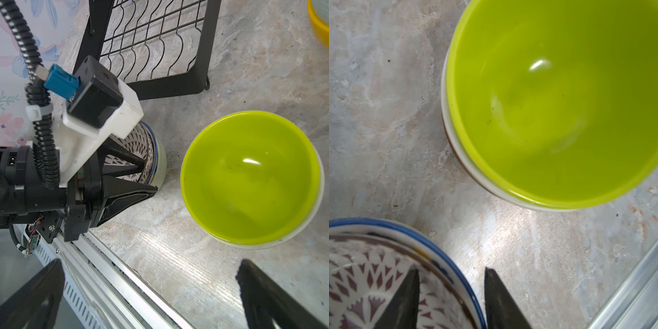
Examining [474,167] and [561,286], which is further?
[561,286]

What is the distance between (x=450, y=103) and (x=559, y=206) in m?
0.071

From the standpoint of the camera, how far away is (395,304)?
0.205 ft

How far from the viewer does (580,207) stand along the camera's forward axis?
0.335 ft

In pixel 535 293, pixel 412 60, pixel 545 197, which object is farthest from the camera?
pixel 535 293

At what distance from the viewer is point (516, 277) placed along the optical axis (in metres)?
0.174

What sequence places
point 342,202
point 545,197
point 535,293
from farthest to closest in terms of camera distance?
1. point 535,293
2. point 342,202
3. point 545,197

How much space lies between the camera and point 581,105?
0.475 ft

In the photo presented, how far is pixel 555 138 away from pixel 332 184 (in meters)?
0.172

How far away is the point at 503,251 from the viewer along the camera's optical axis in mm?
171

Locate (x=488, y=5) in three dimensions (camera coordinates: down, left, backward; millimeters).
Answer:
(-73, 3, -97)

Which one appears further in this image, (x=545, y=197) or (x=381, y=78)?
(x=381, y=78)

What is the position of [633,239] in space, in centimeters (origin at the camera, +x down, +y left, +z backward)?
(6.8, -13.0, -21.6)

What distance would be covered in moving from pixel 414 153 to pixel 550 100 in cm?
11.0

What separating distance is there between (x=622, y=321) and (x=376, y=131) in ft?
0.897

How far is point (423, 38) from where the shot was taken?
0.161 meters

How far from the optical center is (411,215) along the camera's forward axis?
14.6 cm

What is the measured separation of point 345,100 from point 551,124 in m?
0.162

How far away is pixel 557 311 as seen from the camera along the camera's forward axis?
0.603ft

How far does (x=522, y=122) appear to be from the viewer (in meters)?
0.151

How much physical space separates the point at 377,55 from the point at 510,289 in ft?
0.724

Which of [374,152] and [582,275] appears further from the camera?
[582,275]

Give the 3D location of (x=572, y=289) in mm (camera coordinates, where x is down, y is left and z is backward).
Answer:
(106, -68, -190)
